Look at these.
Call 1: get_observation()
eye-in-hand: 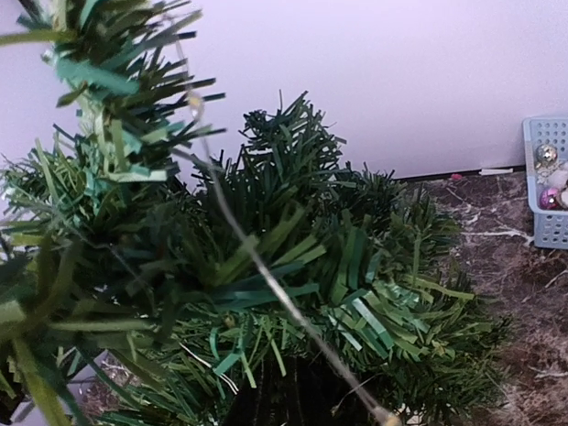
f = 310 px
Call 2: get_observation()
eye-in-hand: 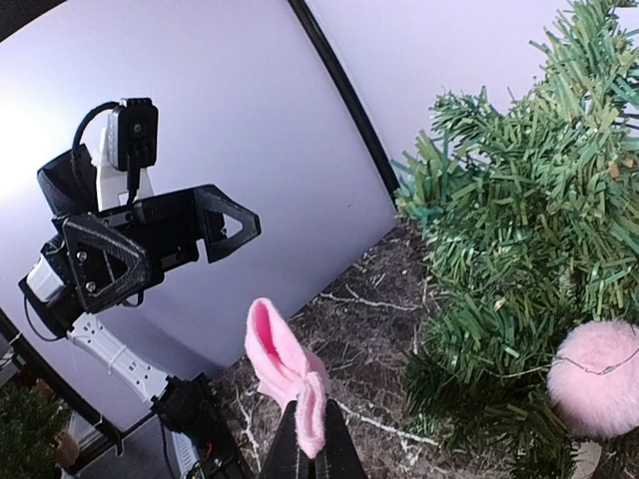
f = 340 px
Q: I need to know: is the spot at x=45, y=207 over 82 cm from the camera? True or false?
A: false
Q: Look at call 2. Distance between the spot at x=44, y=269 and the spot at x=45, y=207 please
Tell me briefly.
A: They're about 25.1 cm apart.
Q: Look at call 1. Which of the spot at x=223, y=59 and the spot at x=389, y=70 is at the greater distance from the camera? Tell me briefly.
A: The spot at x=223, y=59 is further away.
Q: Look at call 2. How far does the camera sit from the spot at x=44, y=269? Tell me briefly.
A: Around 39.2 cm.
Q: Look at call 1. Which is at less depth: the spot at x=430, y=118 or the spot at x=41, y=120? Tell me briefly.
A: The spot at x=430, y=118, by the look of it.
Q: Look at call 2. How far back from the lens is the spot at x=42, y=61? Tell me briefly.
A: Somewhere near 49.7 cm.
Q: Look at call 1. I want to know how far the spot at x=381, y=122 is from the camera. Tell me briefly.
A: I'd estimate 52.5 cm.
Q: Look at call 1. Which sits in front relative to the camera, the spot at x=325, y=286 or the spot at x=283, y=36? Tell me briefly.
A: That's the spot at x=325, y=286.
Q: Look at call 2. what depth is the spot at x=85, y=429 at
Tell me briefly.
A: 74.5 cm.
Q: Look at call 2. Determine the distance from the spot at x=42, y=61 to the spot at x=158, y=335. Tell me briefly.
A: approx 66.7 cm
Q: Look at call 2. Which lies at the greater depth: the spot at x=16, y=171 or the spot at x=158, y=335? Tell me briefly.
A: The spot at x=158, y=335 is further.
